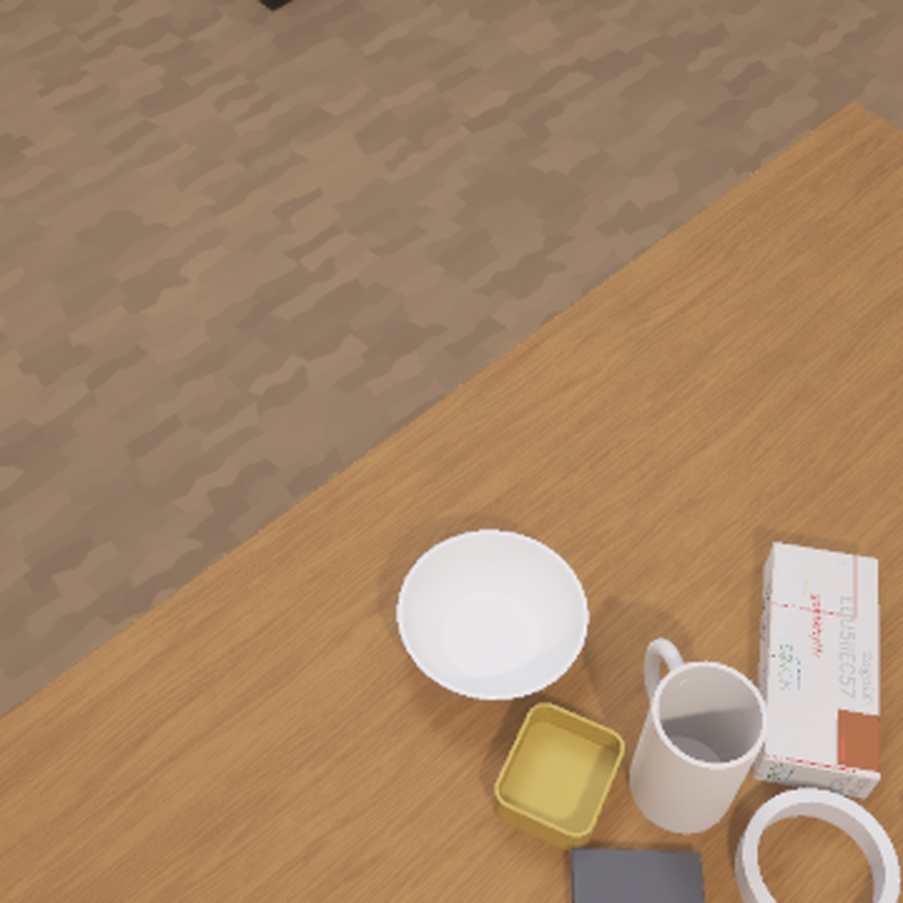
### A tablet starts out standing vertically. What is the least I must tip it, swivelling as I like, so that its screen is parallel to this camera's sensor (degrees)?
54 deg

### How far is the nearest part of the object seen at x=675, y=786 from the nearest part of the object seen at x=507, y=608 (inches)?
1.6 in

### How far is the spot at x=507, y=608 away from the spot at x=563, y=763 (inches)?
4.6 in

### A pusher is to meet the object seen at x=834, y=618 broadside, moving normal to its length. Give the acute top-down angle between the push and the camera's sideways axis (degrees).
9 deg

